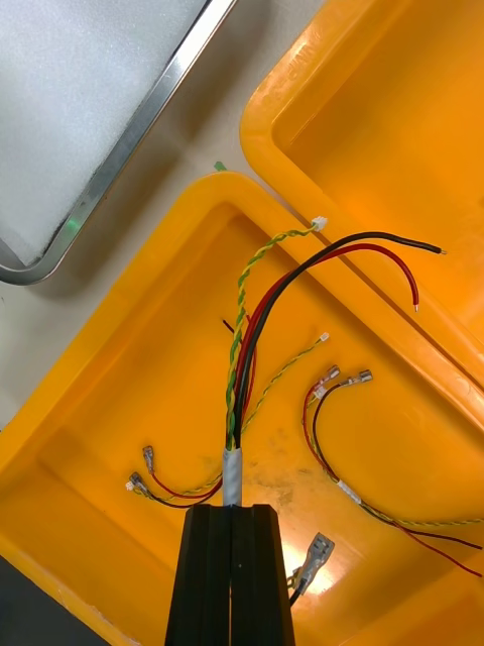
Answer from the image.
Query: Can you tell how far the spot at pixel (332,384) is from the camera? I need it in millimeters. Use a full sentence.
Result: From the viewpoint of this photo, the spot at pixel (332,384) is 278mm away.
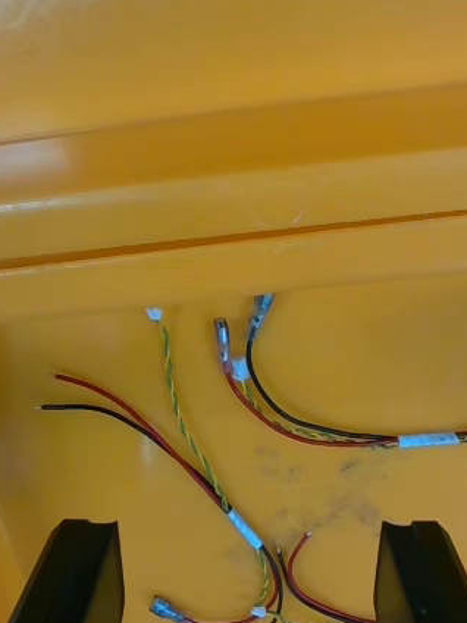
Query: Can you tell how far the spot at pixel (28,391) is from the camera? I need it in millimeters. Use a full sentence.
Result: From the viewpoint of this photo, the spot at pixel (28,391) is 243mm away.
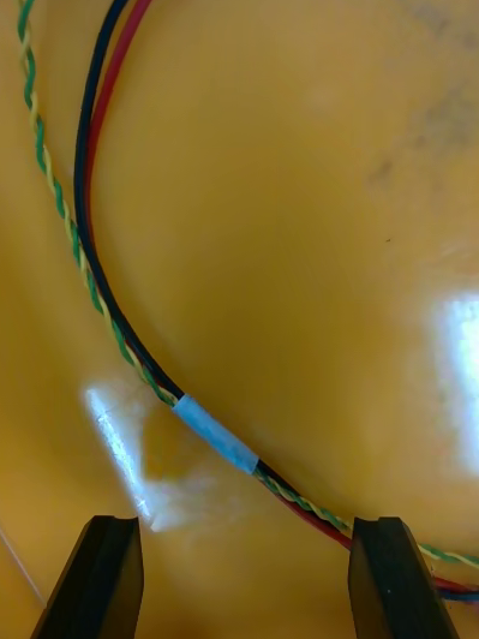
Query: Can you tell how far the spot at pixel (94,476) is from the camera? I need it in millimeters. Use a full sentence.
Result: From the viewpoint of this photo, the spot at pixel (94,476) is 116mm away.
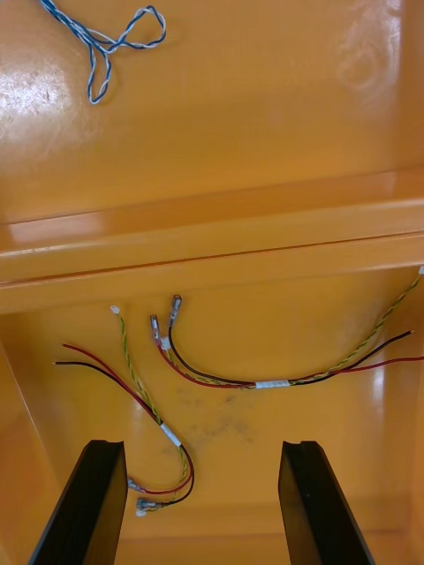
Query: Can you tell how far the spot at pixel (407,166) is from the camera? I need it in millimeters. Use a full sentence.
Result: From the viewpoint of this photo, the spot at pixel (407,166) is 199mm away.
